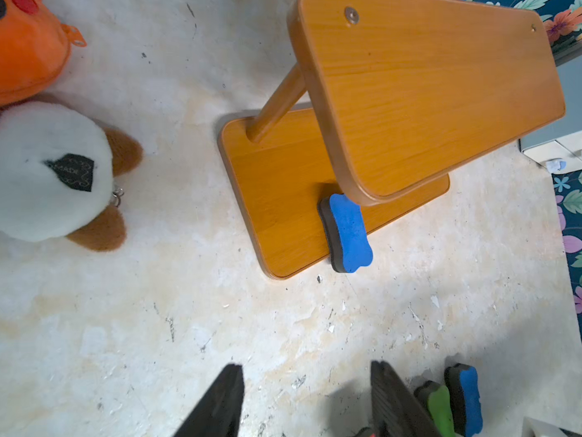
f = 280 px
Operator: How wide do my fingers need to spread to hold the blue eraser at (350, 252)? (Unit: centimetres) Number only.
Robot: 4
